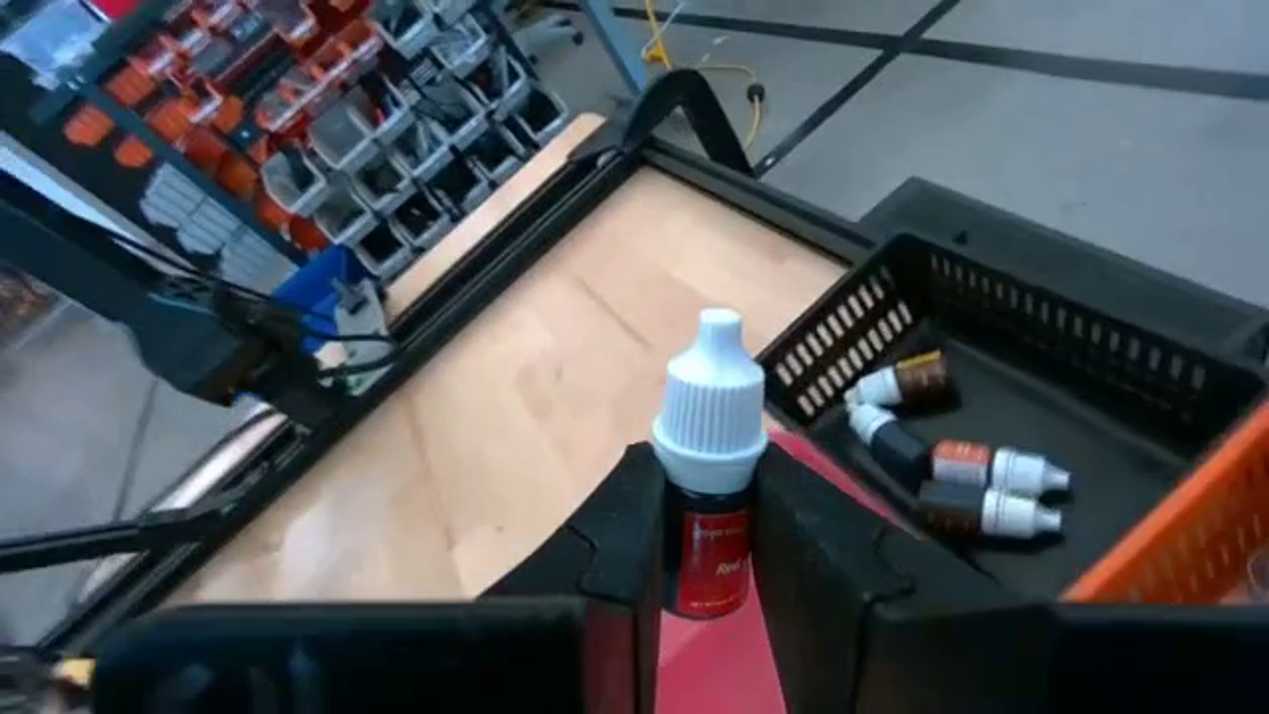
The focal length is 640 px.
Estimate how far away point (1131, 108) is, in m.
1.372
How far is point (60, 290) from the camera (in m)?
0.428
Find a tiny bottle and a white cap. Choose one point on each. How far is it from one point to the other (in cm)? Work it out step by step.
Tiny bottle: at (1006, 469), depth ≈ 24.9 cm
White cap: at (706, 427), depth ≈ 9.1 cm
Difference across the image ≈ 13.9 cm
Depth difference = 24.9 - 9.1 = 15.8 cm
Distance = sqrt(difference across the image^2 + depth difference^2) = sqrt(13.9^2 + 15.8^2) = 21.0 cm
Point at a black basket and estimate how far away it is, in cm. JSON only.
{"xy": [1091, 389], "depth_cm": 25.6}
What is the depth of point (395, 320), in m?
0.614
